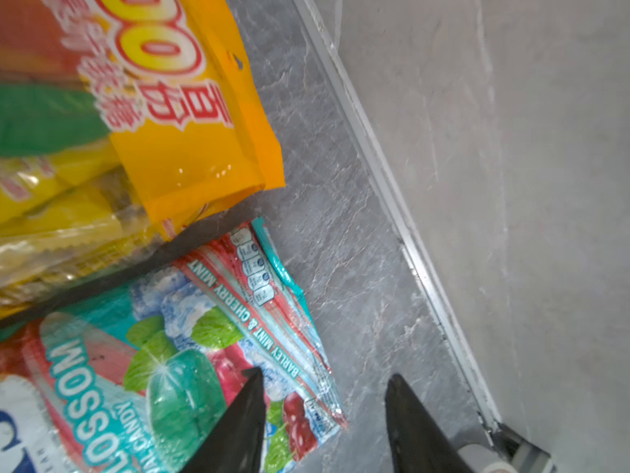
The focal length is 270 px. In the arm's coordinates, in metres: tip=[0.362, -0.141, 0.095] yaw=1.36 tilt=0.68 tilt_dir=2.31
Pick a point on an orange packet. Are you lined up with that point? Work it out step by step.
Orange packet: at (191, 113)
Where the gripper would land if lowered vertically: (278, 336)
Gap right in the image: about -0.044 m
Gap up in the image: about 0.090 m
Image right, in the arm's axes = (cos(yaw), sin(yaw)) = (cos(1.36), sin(1.36)) = (0.209, 0.978)
Image up, in the arm's axes = (-sin(yaw), cos(yaw)) = (-0.978, 0.209)
Move = gap right * image right + gap up * image up = -0.044 * (0.209, 0.978) + 0.090 * (-0.978, 0.209) = (-0.097, -0.024) m
Goal = tip + move = (0.362, -0.141) + (-0.097, -0.024) = (0.265, -0.165) m
Distance to move = sqrt((-0.097)^2 + (-0.024)^2) = 0.100 m
Lined up (within 0.02 m)? 0.100 >= 0.02, so no
